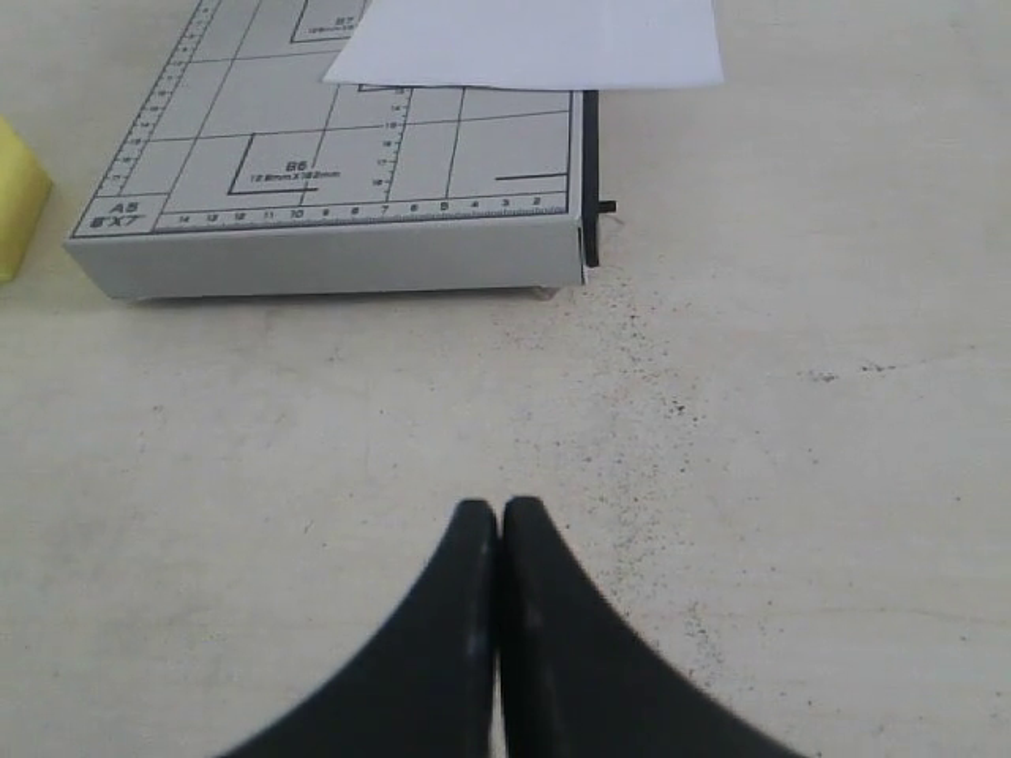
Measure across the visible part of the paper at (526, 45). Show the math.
Physical span ≈ 15.7 cm
Opposite edges: (348, 45), (717, 45)
Span in the image = 717 - 348 = 369 px
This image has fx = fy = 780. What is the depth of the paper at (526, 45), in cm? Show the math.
Distance = focal length × physical span / span in the image = 780 × 15.7 / 369 = 33.2 cm
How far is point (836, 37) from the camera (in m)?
0.331
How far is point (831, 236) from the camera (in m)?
0.267
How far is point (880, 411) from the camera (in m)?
0.225
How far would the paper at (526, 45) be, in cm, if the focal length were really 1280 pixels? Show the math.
Distance = focal length × physical span / span in the image = 1280 × 15.7 / 369 = 54.5 cm
